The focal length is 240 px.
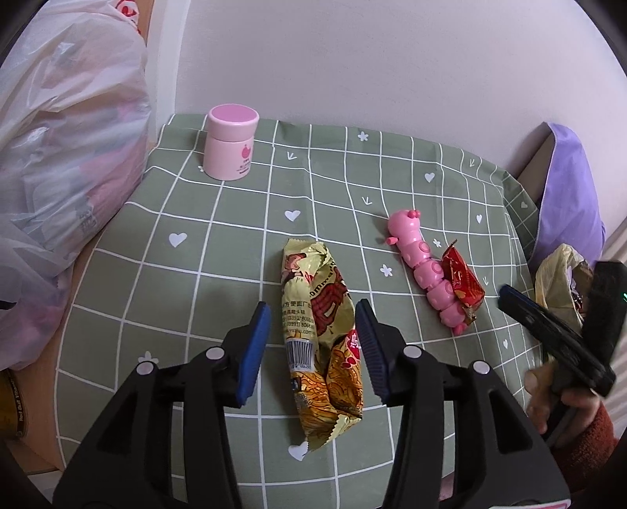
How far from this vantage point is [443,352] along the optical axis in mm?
193

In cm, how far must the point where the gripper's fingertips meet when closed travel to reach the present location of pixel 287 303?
2.2

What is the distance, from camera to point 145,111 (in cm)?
13.7

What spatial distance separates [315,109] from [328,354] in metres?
0.280

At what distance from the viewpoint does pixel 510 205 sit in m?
0.358

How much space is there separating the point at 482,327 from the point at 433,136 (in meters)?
0.279

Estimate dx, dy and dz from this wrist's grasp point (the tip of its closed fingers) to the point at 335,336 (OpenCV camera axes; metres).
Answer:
(0.016, 0.017, 0.011)

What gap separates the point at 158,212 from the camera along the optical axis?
17.6 cm

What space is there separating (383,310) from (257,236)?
0.411 ft

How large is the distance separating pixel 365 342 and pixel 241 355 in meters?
0.052

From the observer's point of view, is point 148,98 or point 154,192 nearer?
point 148,98

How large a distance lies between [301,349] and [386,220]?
194 millimetres

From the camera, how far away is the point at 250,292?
169 millimetres

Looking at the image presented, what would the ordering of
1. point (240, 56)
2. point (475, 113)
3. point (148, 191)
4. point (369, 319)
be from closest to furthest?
point (369, 319) < point (148, 191) < point (240, 56) < point (475, 113)

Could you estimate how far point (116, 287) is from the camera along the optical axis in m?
0.128

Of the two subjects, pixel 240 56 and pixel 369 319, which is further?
pixel 240 56

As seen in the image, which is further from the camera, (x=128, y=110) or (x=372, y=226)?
(x=372, y=226)

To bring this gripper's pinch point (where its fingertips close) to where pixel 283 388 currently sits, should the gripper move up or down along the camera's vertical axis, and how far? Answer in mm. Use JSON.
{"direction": "down", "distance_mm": 53}

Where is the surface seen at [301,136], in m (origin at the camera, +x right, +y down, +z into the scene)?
(-0.012, -0.150, 0.287)

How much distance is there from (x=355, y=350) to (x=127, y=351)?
0.467ft

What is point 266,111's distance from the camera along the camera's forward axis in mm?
269

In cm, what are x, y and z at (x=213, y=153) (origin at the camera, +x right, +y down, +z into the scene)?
(-9.3, -9.4, 20.3)

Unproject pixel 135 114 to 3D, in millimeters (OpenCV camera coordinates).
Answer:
(-134, -106, 126)

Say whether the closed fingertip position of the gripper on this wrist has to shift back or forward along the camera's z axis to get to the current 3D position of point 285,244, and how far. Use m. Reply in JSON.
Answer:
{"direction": "forward", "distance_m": 0.073}

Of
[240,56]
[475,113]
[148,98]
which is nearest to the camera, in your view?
[148,98]

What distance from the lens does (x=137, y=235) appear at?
157 millimetres

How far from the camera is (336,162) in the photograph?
29.6 cm
